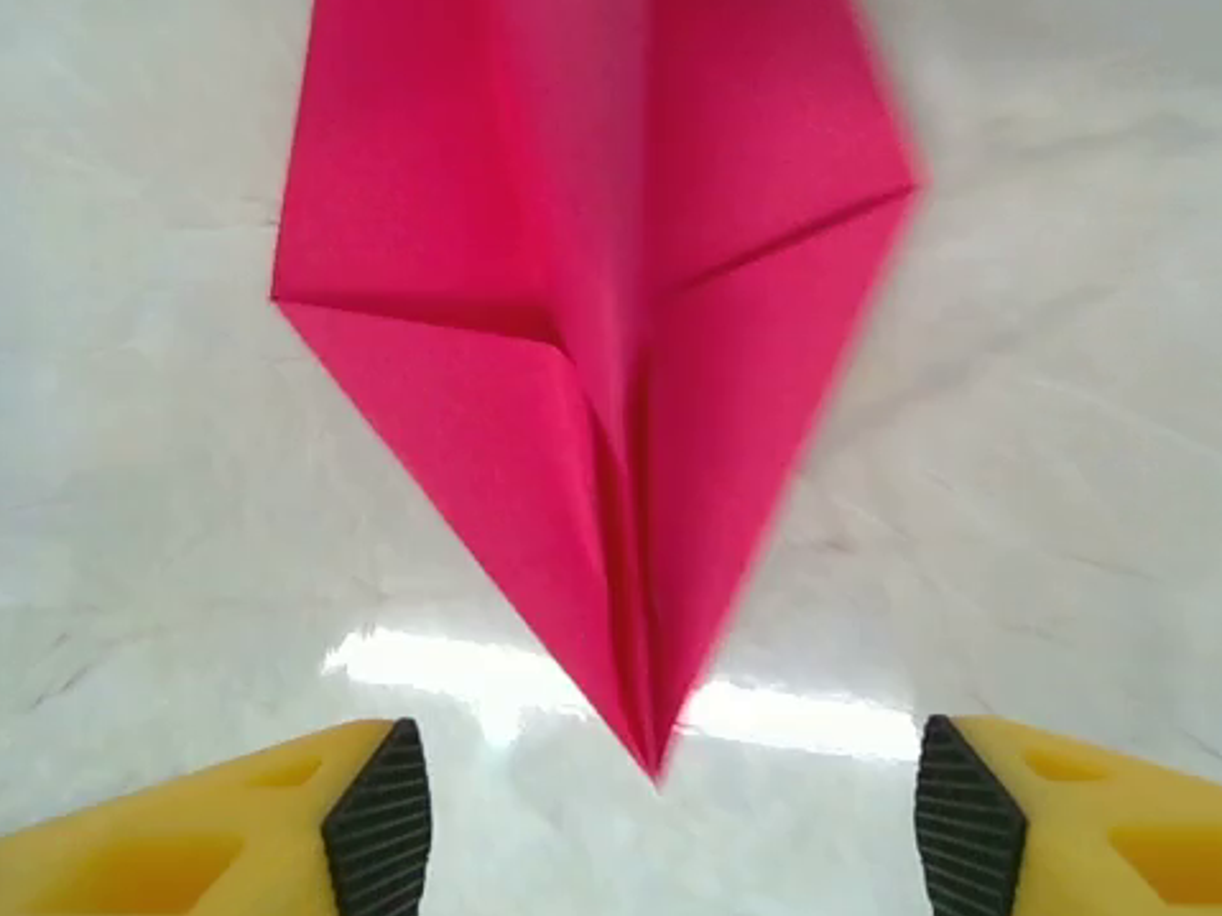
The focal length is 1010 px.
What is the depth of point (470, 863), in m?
0.226
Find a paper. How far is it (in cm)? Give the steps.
Position in the image: (603, 182)
Opposite edges: (285, 212), (865, 297)
Size in the image = √((865 - 285)² + (297 - 212)²) = 586 px
True size ≈ 11.2 cm
Depth = focal length · true size / size in the image = 1010 · 11.2 / 586 = 19.3 cm
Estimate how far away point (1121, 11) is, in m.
0.171
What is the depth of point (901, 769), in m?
0.210
